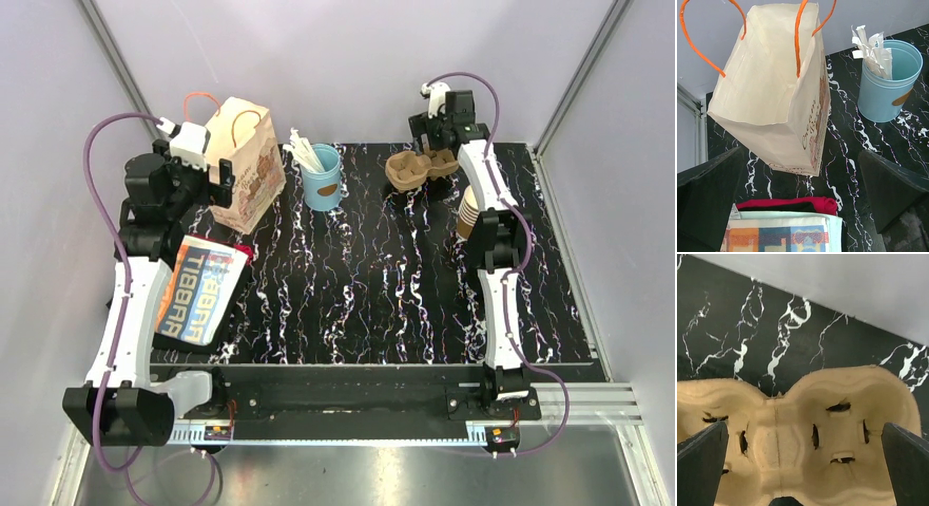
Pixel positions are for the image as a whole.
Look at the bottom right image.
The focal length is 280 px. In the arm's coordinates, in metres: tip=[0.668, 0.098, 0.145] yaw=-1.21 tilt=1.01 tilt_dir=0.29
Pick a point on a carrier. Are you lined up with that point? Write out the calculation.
Carrier: at (776, 445)
Spot straight below the gripper: (796, 428)
Gap right in the picture ≈ -0.014 m
Gap up in the picture ≈ -0.012 m
Picture right, in the arm's axes = (cos(yaw), sin(yaw)) = (cos(-1.21), sin(-1.21)) = (0.353, -0.936)
Picture up, in the arm's axes = (-sin(yaw), cos(yaw)) = (0.936, 0.353)
Move = gap right × picture right + gap up × picture up = -0.014 × (0.353, -0.936) + (-0.012) × (0.936, 0.353) = (-0.016, 0.009) m
Target = tip + move = (0.668, 0.098) + (-0.016, 0.009) = (0.652, 0.107) m
Length of the move = √((-0.016)² + 0.009²) = 0.018 m
Lined up (within 0.02 m)? 0.018 < 0.02, so yes
